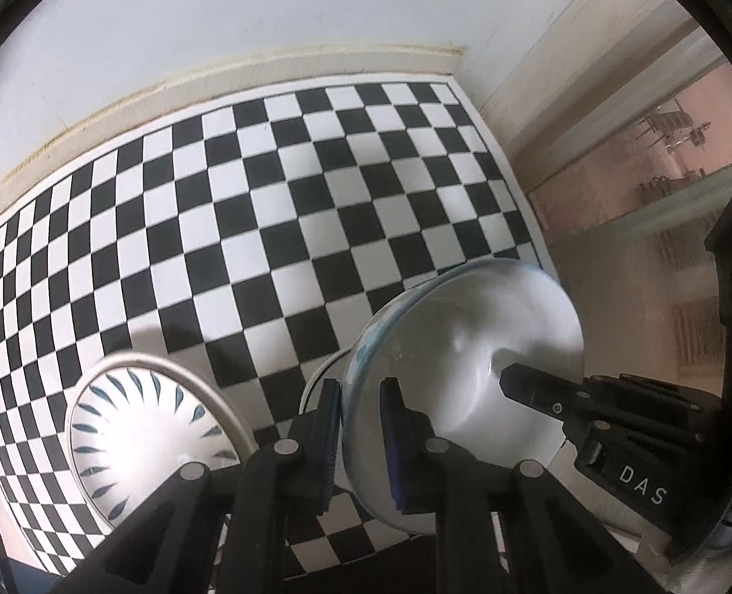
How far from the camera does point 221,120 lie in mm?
303

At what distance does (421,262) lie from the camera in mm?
322

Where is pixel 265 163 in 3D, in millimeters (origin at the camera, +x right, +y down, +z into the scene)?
(-110, -148, 305)

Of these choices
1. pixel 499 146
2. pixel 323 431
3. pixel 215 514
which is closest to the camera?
pixel 215 514

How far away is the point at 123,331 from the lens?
0.24 meters

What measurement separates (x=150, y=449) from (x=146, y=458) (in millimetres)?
14

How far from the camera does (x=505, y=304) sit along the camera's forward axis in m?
0.15

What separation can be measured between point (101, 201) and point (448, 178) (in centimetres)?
43.1

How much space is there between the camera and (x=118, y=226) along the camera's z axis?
25.8 centimetres

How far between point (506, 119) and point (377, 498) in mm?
476

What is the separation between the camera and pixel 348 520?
0.26 meters

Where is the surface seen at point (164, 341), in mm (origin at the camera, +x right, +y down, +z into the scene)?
(-197, 43, 254)

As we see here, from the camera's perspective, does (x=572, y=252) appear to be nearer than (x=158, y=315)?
No

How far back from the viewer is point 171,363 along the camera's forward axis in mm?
224

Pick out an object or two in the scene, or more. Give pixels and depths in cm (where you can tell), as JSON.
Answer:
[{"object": "pale wall", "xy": [254, 15]}, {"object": "checkered mat", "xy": [265, 206], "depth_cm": 29.8}]

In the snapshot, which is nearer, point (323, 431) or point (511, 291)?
point (323, 431)

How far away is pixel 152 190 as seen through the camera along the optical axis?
0.27 metres

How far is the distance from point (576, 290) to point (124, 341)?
0.64m
